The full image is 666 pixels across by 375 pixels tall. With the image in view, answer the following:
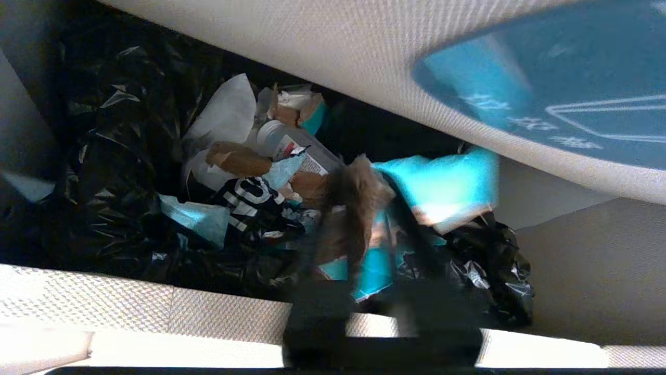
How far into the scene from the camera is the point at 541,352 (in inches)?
6.82
